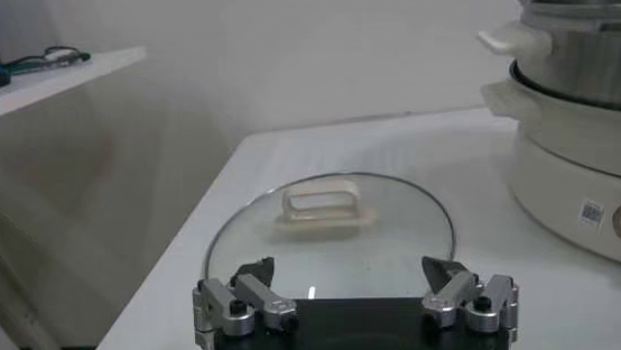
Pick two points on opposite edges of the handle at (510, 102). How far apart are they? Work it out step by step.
True size ≈ 3.3 cm
Edge pixels: (499, 115), (522, 89)
Apparent size = √((522 - 499)² + (115 - 89)²) = 35 px
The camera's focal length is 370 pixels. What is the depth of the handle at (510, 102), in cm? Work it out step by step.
Depth = focal length × true size / apparent size = 370 × 3.3 / 35 = 34.9 cm
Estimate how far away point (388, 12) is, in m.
0.640
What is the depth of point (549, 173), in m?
0.348
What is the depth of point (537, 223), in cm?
39.7
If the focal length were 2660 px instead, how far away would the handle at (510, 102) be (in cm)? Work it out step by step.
Depth = focal length × true size / apparent size = 2660 × 3.3 / 35 = 250.8 cm
